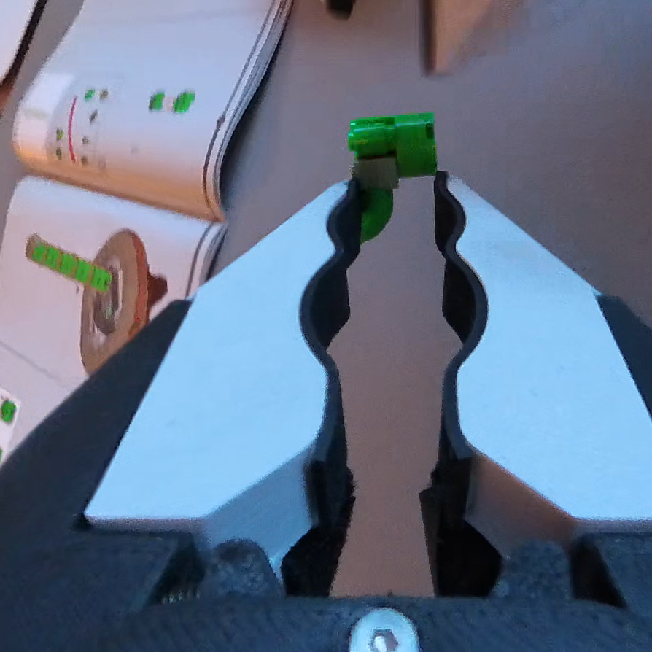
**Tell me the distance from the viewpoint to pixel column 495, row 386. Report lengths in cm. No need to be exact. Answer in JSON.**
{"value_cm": 8}

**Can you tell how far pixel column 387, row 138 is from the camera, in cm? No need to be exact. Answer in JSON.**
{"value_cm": 13}

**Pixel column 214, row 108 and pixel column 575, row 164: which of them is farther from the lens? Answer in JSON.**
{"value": "pixel column 214, row 108"}

